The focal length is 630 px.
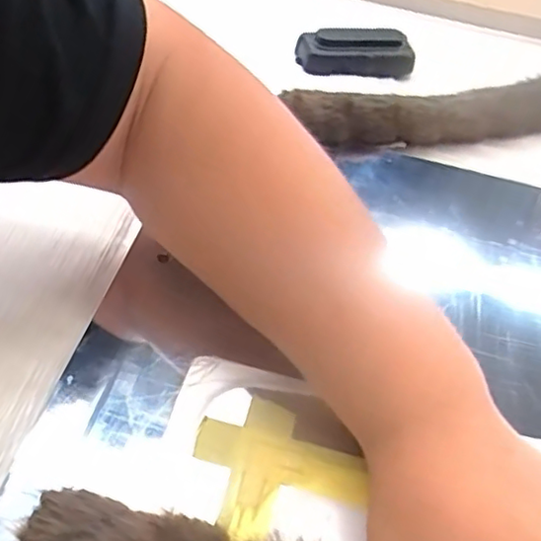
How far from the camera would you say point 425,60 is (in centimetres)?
76.2

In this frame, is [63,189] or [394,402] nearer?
[394,402]

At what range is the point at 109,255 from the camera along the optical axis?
1.337 feet

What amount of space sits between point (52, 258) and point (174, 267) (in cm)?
8.7

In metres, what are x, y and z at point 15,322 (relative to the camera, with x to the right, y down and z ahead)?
(-0.153, 0.031, 0.363)

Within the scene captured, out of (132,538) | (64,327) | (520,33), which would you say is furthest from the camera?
(520,33)

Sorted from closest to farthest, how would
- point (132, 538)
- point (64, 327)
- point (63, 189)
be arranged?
point (132, 538), point (64, 327), point (63, 189)

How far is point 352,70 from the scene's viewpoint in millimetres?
592

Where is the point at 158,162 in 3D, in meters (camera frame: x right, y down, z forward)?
(-0.059, -0.055, 0.325)

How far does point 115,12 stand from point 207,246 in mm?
121

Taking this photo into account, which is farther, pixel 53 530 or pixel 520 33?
pixel 520 33

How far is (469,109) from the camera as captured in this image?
0.531 meters

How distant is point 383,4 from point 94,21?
51.2cm

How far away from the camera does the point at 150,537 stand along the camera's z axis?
0.248 meters

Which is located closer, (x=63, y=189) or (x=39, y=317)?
(x=39, y=317)

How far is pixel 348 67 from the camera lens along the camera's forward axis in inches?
23.19

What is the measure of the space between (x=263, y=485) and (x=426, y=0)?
59.7 centimetres

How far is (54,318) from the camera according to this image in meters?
0.367

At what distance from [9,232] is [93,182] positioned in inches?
3.66

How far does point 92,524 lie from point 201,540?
0.152 ft

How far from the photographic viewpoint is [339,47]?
589 millimetres

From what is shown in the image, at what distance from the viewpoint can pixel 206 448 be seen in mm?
296

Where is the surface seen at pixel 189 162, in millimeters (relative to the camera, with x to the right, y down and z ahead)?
(-41, -53, 313)
